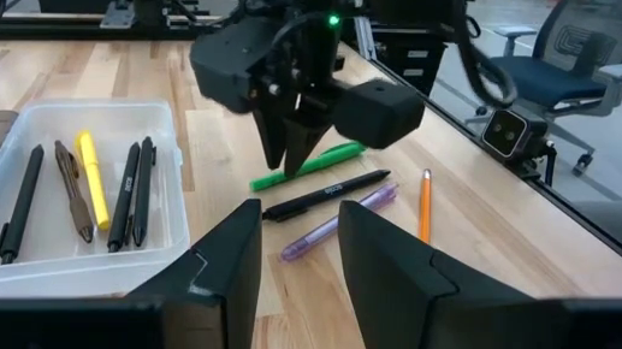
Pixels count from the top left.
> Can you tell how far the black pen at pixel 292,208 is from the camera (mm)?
~333 millimetres
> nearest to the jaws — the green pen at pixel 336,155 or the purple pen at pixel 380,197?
the purple pen
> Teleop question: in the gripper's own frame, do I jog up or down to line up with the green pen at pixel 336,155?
down
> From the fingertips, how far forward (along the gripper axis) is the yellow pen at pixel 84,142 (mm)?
~239 millimetres
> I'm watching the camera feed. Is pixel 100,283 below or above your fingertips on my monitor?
below
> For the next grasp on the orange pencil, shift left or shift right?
right
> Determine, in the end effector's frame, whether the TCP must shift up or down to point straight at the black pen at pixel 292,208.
down
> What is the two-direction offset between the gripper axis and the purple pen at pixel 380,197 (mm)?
right 89 millimetres and down 102 millimetres
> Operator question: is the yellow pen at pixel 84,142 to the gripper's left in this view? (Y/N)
Y
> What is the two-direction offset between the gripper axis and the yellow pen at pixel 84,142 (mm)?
left 177 millimetres and down 62 millimetres
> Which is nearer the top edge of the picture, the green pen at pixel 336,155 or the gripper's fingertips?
the green pen at pixel 336,155
